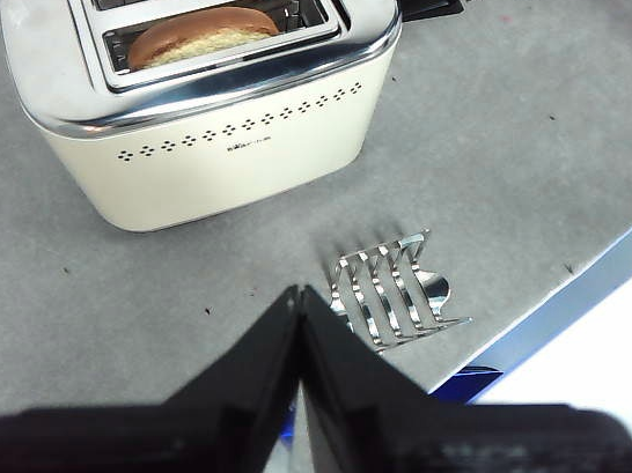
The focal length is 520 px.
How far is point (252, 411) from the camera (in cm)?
7.4
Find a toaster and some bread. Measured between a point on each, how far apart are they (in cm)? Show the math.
Toaster: at (186, 140), depth ~ 32.9 cm
Bread: at (201, 32), depth ~ 33.3 cm
Gap across the image ~ 6.9 cm
Depth gap = 33.3 - 32.9 = 0.4 cm
Straight-line distance = sqrt(gap across the image**2 + depth gap**2) = sqrt(6.9**2 + 0.4**2) = 6.9 cm
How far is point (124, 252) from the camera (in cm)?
45.1
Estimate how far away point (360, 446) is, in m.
0.06
